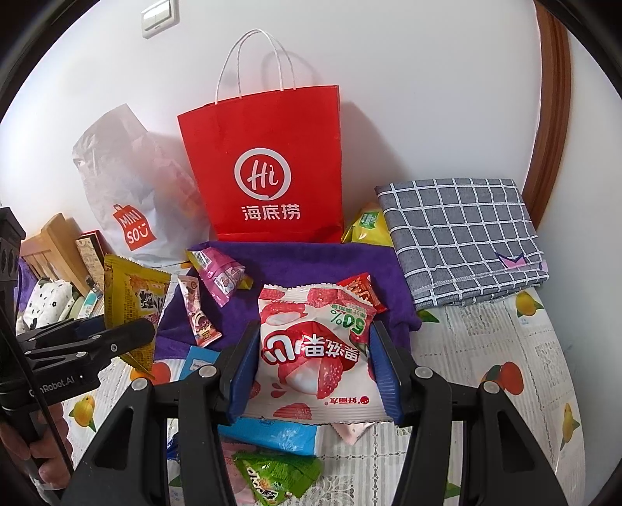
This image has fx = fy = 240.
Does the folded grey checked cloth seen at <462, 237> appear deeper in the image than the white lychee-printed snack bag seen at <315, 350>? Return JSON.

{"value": true}

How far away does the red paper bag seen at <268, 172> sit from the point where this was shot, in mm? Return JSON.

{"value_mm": 316}

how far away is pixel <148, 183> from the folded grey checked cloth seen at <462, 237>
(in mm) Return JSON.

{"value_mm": 529}

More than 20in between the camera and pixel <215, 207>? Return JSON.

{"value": false}

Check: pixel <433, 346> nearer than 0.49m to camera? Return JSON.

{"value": true}

